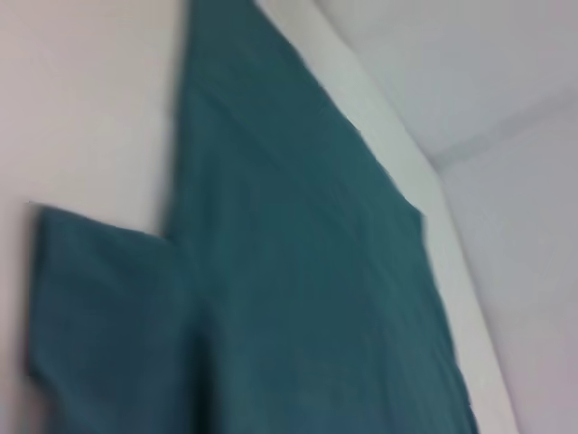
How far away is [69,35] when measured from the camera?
1.053 feet

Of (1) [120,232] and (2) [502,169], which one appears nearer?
(1) [120,232]

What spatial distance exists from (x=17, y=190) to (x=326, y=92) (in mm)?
531

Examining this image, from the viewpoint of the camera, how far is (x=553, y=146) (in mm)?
1069

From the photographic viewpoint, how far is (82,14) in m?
0.342

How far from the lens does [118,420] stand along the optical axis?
0.233 meters

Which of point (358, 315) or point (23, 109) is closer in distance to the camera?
point (23, 109)

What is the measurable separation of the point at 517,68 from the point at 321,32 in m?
0.422

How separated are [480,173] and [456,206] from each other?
8.4cm

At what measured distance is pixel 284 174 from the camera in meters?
0.497

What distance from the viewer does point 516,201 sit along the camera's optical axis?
106.6 cm

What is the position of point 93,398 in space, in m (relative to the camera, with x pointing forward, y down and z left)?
(0.227, 0.073, 0.077)

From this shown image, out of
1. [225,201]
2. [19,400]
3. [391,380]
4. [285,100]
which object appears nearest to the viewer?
[19,400]

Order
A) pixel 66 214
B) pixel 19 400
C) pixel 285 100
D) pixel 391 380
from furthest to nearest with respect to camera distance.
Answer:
pixel 285 100 → pixel 391 380 → pixel 66 214 → pixel 19 400

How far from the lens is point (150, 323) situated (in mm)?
271

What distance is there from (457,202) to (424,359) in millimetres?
611

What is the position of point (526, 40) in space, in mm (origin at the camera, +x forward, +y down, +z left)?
(995, -323, -436)

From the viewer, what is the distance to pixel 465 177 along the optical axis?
3.796 ft

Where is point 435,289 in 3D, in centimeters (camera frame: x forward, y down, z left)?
(75.4, 9.5, -20.9)

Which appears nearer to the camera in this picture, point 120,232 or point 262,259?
point 120,232

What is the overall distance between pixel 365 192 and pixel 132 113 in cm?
39.7

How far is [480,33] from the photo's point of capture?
0.975 meters

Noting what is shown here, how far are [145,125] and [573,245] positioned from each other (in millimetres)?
862
